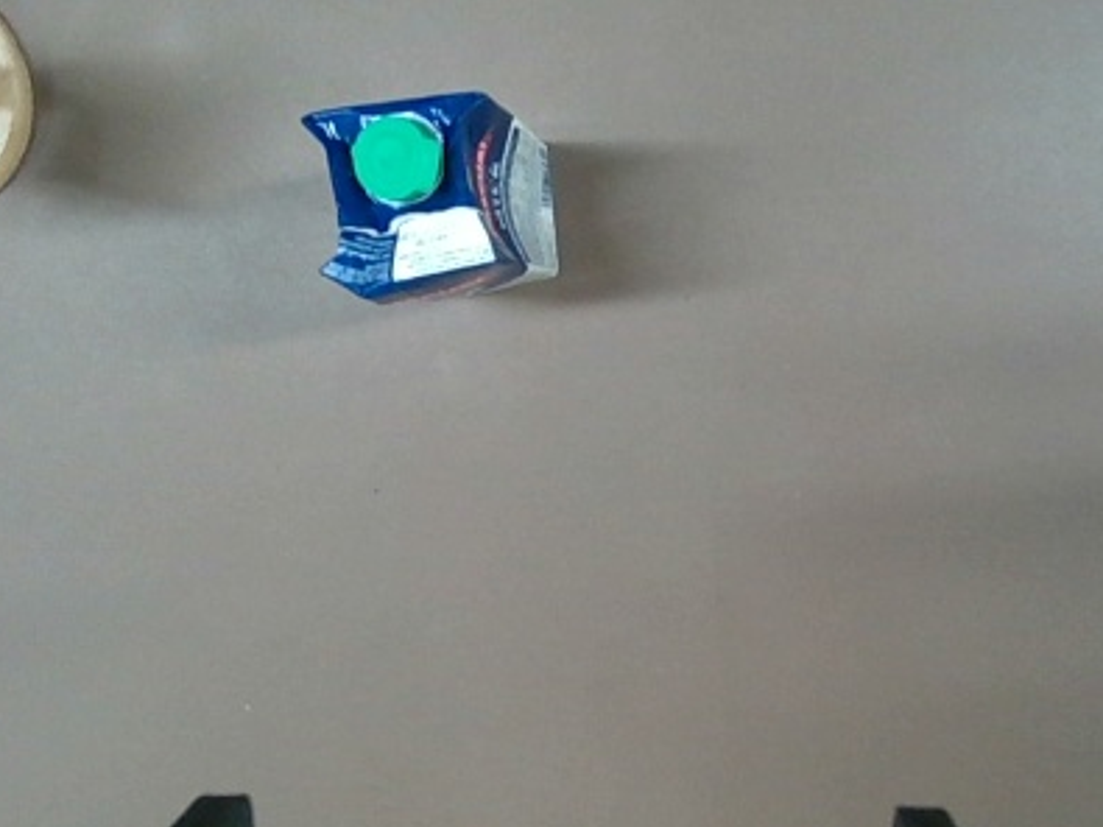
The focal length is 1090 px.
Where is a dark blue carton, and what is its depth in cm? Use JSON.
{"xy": [445, 185], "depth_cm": 39.9}
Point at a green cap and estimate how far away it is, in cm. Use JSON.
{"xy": [400, 143], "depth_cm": 39.4}
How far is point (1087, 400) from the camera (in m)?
0.605
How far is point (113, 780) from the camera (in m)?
0.652
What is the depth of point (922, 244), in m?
0.592
